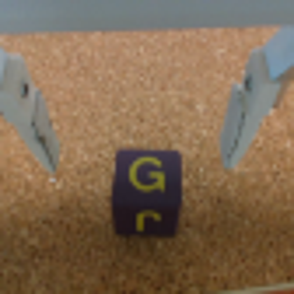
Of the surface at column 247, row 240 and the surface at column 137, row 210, the surface at column 137, row 210 is higher.
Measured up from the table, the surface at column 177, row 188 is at 1.4 in.
